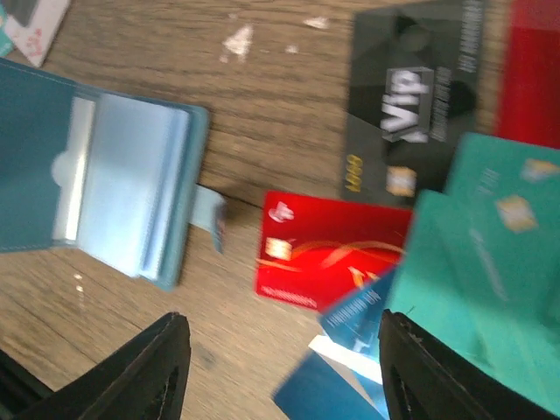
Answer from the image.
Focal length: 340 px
<question>When the black faceted VIP card near (416, 50) is dragged toward the photo's centre, which side of it trails, right or left?</question>
<answer>Right</answer>
<question>After swapping the positions of the glossy red VIP card near (324, 247) and the black faceted VIP card near (416, 50) in an editor, which side of the black faceted VIP card near (416, 50) is the glossy red VIP card near (324, 247) on, right or left?</question>
<answer>Right</answer>
